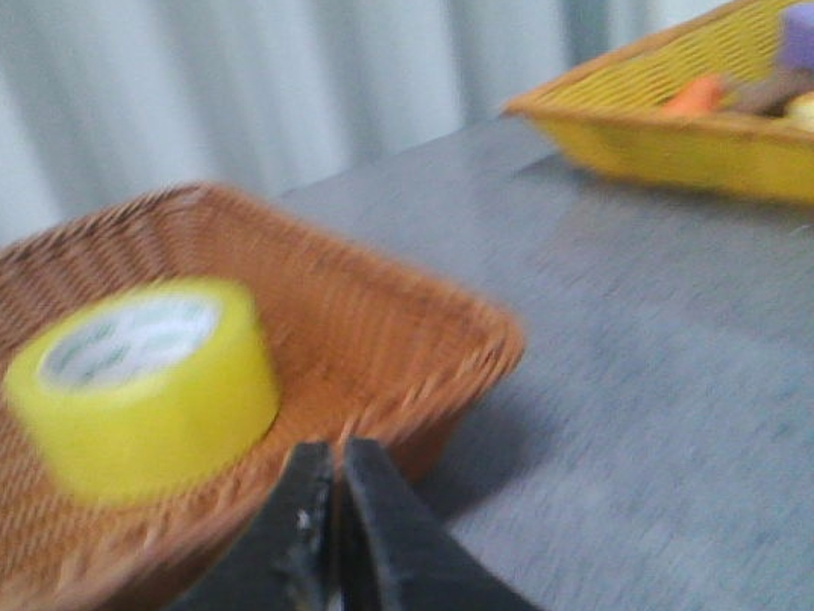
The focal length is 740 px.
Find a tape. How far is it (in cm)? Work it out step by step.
Position in the image: (149, 390)
Endpoints: (26, 431), (267, 357)
Apparent span = sqrt((267 - 26)^2 + (431 - 357)^2) = 252 px
Physical span: about 10.0 cm
Distance = focal length * physical span / apparent span = 740 * 10.0 / 252 = 29.4 cm
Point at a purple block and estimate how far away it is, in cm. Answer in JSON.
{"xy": [799, 15], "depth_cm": 57.4}
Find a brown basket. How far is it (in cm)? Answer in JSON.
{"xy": [378, 360], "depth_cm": 32.9}
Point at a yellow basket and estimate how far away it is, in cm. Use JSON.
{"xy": [599, 109], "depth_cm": 47.1}
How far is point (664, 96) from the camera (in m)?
0.579
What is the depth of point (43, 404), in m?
0.282
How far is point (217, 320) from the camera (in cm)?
31.8
